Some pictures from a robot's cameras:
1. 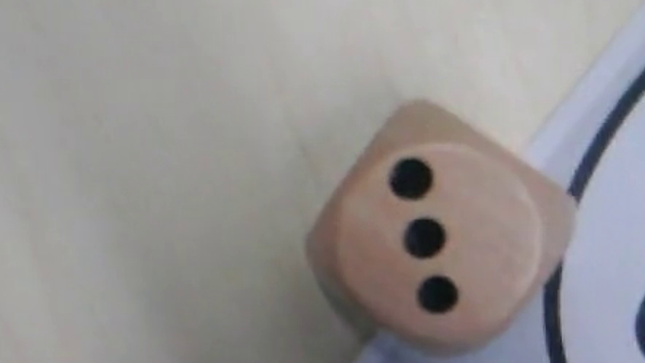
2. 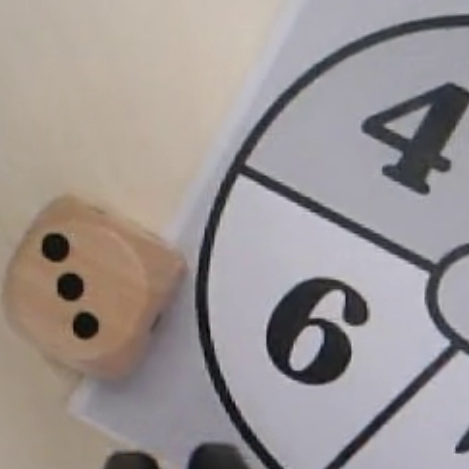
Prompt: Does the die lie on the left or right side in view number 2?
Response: Left

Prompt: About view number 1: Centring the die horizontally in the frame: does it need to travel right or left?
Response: Left

